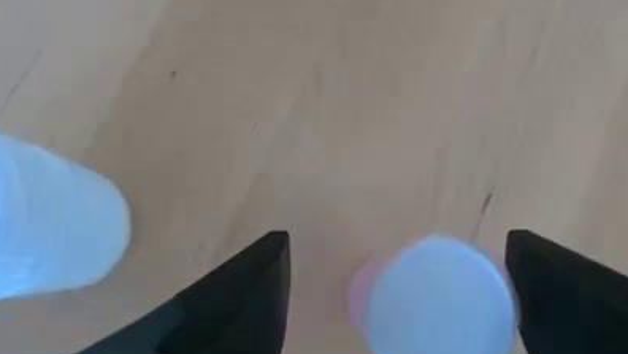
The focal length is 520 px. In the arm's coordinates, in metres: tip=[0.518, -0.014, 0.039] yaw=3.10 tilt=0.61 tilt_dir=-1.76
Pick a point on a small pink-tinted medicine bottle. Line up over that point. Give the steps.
Small pink-tinted medicine bottle: pixel (433, 310)
Going straight down, the gripper lands at: (399, 260)
Offset right in the image ≈ 0.001 m
Offset up in the image ≈ -0.010 m
Image right, in the arm's axes = (cos(yaw), sin(yaw)) = (cos(3.10), sin(3.10)) = (-0.999, 0.042)
Image up, in the arm's axes = (-sin(yaw), cos(yaw)) = (-0.042, -0.999)
Move = offset right · image right + offset up · image up = 0.001 · (-0.999, 0.042) + (-0.010) · (-0.042, -0.999) = (-0.001, 0.010) m
New position = tip + move = (0.518, -0.014) + (-0.001, 0.010) = (0.517, -0.004) m
Length of the move = √((-0.001)² + 0.010²) = 0.010 m
Already lined up (within 0.02 m)? 0.010 < 0.02, so yes
